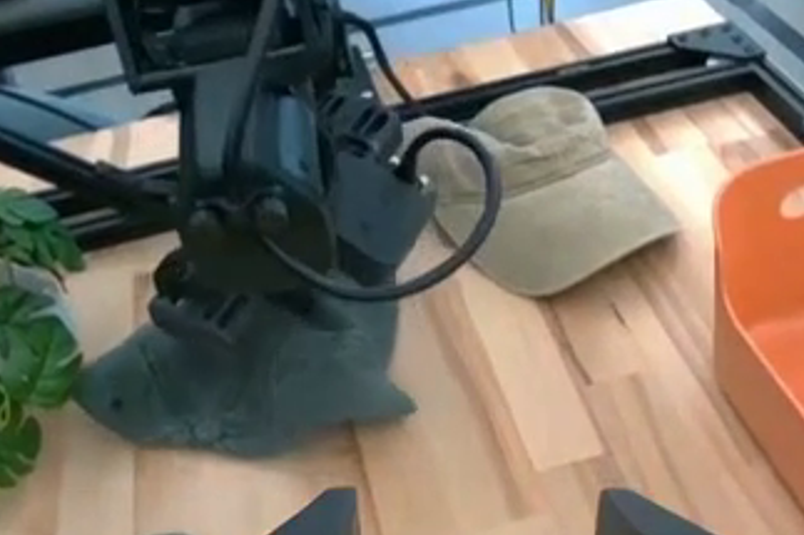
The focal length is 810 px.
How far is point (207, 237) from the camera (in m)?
0.315
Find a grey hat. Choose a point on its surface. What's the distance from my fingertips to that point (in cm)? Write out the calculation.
Where the fingertips would meet: at (489, 524), depth: about 10.9 cm
Grey hat: at (242, 401), depth: about 49.0 cm
Ahead = object depth - fingertip depth = 49.0 - 10.9 = 38.1 cm
Right of the fingertips: about -11.3 cm
Down from the fingertips: about -0.9 cm
Distance = sqrt(ahead^2 + right^2 + down^2) = sqrt(38.1^2 + (-11.3)^2 + (-0.9)^2) = 39.8 cm
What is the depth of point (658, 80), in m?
0.675
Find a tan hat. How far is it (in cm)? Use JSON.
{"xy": [583, 215], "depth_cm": 53.7}
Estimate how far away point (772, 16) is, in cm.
245.0
